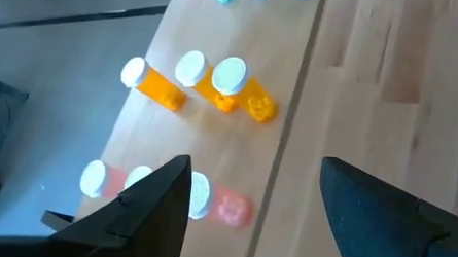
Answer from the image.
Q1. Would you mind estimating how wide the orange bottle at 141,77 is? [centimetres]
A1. 2.3 centimetres.

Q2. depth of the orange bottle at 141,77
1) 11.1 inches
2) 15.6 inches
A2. 1

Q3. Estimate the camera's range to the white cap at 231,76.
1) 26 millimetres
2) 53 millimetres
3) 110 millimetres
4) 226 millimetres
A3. 4

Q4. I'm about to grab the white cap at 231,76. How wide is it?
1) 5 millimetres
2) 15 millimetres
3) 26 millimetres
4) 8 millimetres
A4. 3

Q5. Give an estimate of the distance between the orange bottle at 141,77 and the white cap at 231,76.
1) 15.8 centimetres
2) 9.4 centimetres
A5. 2

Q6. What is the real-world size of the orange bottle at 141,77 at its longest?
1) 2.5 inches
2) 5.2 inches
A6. 1

